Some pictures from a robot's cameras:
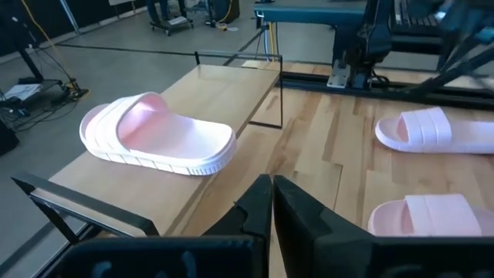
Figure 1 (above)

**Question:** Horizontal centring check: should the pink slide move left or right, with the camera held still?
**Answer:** right

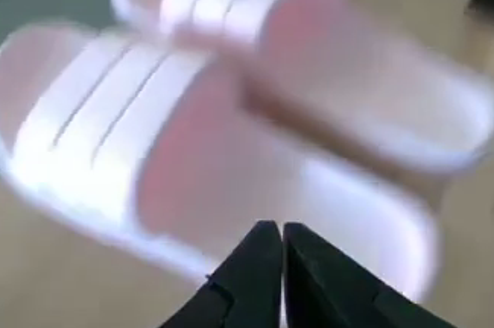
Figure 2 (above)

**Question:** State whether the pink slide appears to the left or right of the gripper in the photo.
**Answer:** left

